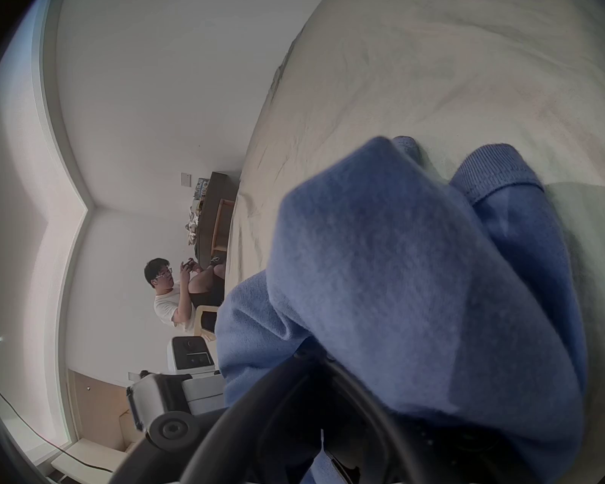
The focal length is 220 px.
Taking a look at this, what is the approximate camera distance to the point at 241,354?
11.2 cm

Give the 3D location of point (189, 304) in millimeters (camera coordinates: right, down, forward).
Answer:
(-817, 442, 1383)

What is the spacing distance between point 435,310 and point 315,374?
0.055 meters

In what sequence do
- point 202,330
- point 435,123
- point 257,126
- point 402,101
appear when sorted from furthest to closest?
point 202,330
point 257,126
point 402,101
point 435,123

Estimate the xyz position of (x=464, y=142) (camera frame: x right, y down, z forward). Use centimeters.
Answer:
(6.6, -4.3, 6.6)

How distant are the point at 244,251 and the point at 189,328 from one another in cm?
127.4

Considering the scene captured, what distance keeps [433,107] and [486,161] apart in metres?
0.048

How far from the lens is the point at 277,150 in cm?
40.1

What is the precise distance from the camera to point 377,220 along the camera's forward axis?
0.200ft

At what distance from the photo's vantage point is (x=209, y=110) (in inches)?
48.16

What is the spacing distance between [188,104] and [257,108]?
493 millimetres

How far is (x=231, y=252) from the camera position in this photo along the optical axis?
40.05 inches

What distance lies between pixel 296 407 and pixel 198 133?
1.775 m

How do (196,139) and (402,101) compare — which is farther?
(196,139)

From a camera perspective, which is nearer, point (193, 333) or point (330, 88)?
point (330, 88)

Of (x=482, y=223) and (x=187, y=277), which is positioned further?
(x=187, y=277)

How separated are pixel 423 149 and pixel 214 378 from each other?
21.6 centimetres

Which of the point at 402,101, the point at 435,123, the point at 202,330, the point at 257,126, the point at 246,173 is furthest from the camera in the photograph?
the point at 202,330

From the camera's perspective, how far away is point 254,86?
1.108 metres

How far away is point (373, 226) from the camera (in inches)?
2.41

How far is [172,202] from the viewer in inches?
81.17

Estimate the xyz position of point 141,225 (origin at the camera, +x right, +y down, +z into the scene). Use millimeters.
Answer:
(-1922, -198, 2116)

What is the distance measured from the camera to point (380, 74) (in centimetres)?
12.5
